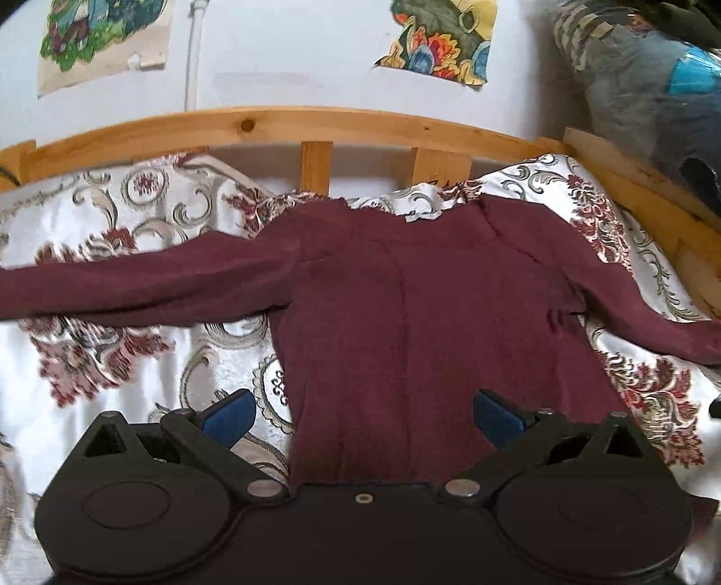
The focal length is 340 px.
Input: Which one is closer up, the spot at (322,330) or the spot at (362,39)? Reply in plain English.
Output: Looks like the spot at (322,330).
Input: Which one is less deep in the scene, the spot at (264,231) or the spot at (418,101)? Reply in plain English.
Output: The closer one is the spot at (264,231).
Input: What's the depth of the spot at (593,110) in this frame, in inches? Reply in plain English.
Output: It's about 18.6 in away.
